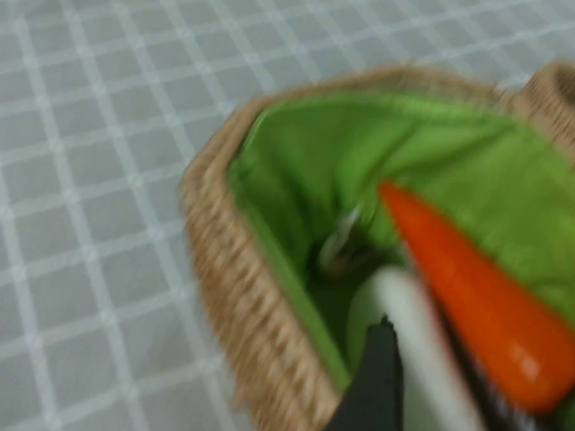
**Question:** Who's closer to the camera, pixel (322, 6) or pixel (122, 410)?
**Answer:** pixel (122, 410)

**Question:** Tell me which of pixel (257, 29) and pixel (130, 270) is more distant from the lens.
**Answer:** pixel (257, 29)

**Question:** Which is closer: pixel (98, 389), pixel (81, 188)?
**Answer:** pixel (98, 389)

**Question:** what depth is pixel (242, 43) at
**Answer:** 551 millimetres

